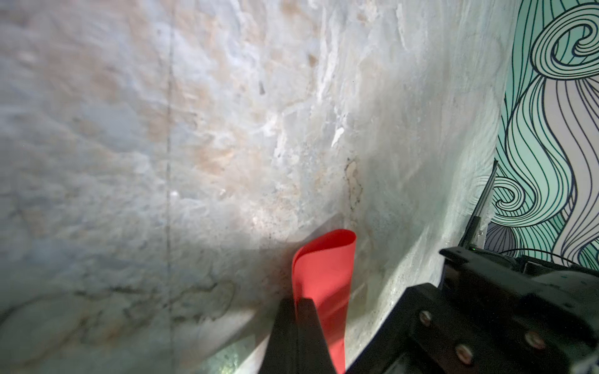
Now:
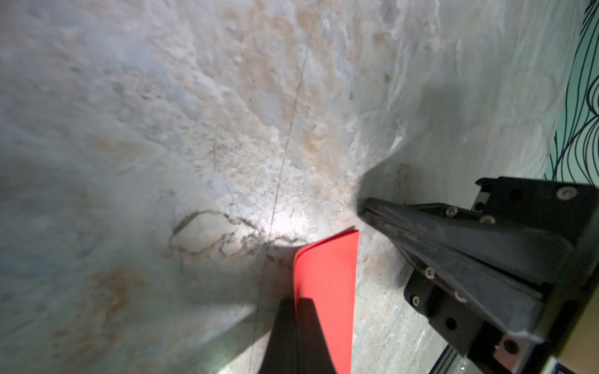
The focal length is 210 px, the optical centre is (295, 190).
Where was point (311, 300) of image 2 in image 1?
on the gripper
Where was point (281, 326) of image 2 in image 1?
on the gripper
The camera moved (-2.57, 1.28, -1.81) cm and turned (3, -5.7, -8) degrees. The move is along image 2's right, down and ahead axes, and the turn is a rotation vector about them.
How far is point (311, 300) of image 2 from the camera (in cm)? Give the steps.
Same point in image 1: it moves with the camera, so can't triangulate
Depth ~ 9.1 cm
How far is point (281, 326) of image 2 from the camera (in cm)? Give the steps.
Same point in image 1: it moves with the camera, so can't triangulate
Depth ~ 7.6 cm
